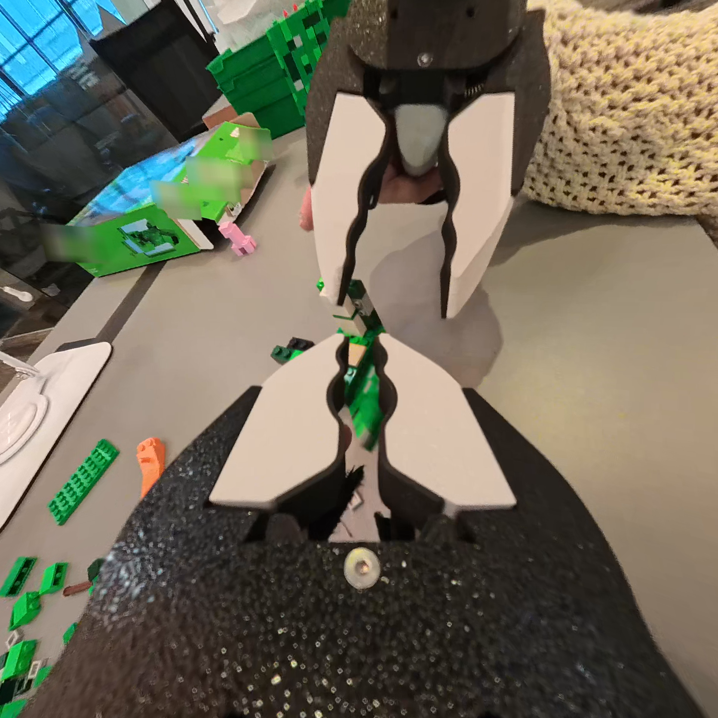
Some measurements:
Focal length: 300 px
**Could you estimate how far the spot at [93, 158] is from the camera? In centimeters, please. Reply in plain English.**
302.7cm, roughly.

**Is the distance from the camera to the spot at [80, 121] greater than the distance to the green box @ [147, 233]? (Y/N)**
Y

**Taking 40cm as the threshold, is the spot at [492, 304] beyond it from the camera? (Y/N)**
N

